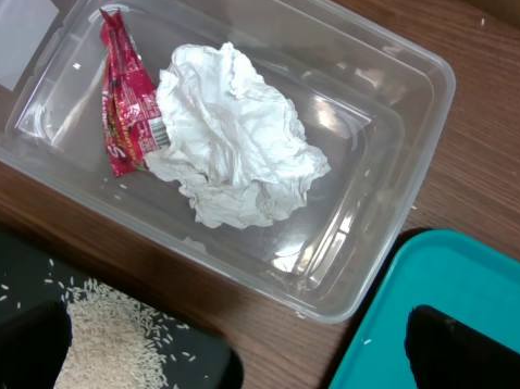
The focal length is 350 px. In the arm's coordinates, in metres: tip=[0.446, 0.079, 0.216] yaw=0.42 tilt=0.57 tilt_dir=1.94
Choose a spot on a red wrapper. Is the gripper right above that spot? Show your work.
Red wrapper: pixel (135, 128)
Spot straight below the gripper: (229, 262)
Error right in the picture ≈ -0.080 m
Error up in the picture ≈ 0.110 m
Picture right, in the arm's axes = (cos(yaw), sin(yaw)) = (cos(0.42), sin(0.42)) = (0.913, 0.408)
Picture up, in the arm's axes = (-sin(yaw), cos(yaw)) = (-0.408, 0.913)
Move = error right · picture right + error up · picture up = -0.080 · (0.913, 0.408) + 0.110 · (-0.408, 0.913) = (-0.118, 0.068) m
Goal = tip + move = (0.446, 0.079) + (-0.118, 0.068) = (0.328, 0.147) m
Distance to move = √((-0.118)² + 0.068²) = 0.136 m
Lined up (within 0.02 m)? 0.136 ≥ 0.02, so no
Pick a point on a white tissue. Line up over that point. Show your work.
White tissue: pixel (239, 157)
Spot straight below the gripper: (229, 262)
Error right in the picture ≈ 0.007 m
Error up in the picture ≈ 0.085 m
Picture right, in the arm's axes = (cos(yaw), sin(yaw)) = (cos(0.42), sin(0.42)) = (0.913, 0.408)
Picture up, in the arm's axes = (-sin(yaw), cos(yaw)) = (-0.408, 0.913)
Move = error right · picture right + error up · picture up = 0.007 · (0.913, 0.408) + 0.085 · (-0.408, 0.913) = (-0.028, 0.080) m
Goal = tip + move = (0.446, 0.079) + (-0.028, 0.080) = (0.418, 0.159) m
Distance to move = √((-0.028)² + 0.080²) = 0.085 m
Lined up already (within 0.02 m)? 0.085 ≥ 0.02, so no
